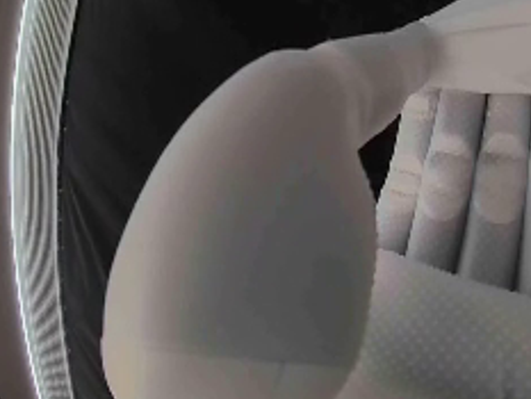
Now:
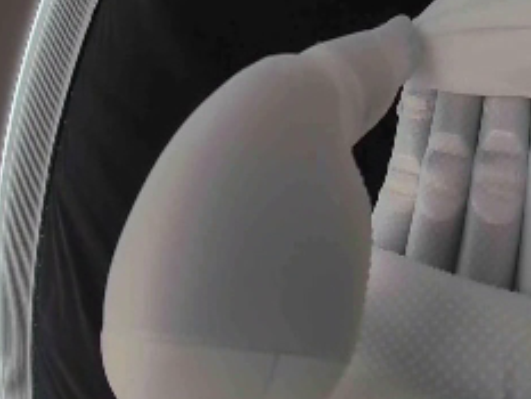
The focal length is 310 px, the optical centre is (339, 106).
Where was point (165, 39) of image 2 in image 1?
out of view
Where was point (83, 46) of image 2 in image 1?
[76, 23]
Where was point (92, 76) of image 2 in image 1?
[88, 50]
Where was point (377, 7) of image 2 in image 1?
out of view
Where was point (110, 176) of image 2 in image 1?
[118, 145]
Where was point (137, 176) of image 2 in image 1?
[144, 139]
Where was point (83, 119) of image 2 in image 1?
[84, 95]
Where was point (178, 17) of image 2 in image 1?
out of view
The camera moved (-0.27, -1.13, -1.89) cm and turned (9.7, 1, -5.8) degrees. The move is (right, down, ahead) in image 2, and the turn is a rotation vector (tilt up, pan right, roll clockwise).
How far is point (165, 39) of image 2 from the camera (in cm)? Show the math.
In image 1: out of view, so can't triangulate
Depth by eye ≈ 80.1 cm
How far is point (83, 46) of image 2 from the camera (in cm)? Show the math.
In image 1: (76, 23)
Lens distortion: too large to triangulate
Depth by eye ≈ 95.8 cm
